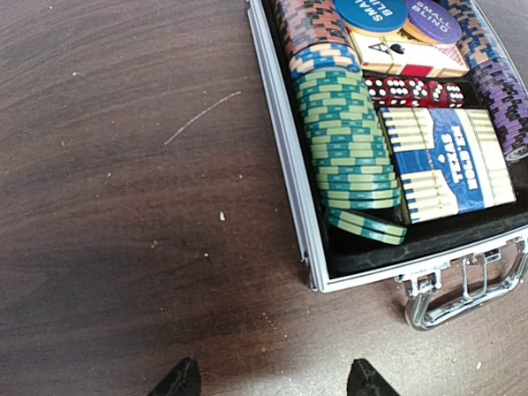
How much farther forward along the gripper's axis is the metal handle at pixel (x=423, y=318) than the fingertips, in m? A rough figure will do. Digits only.
0.05
How much farther forward along the gripper's axis is the case at pixel (x=340, y=260) than the fingertips, in m? A rough figure will do. Digits only.
0.04
For alignment with the case at pixel (x=340, y=260), would you move the gripper left or right?
right
Figure out whether the metal handle at pixel (x=423, y=318) lies left or right of the hand.
right
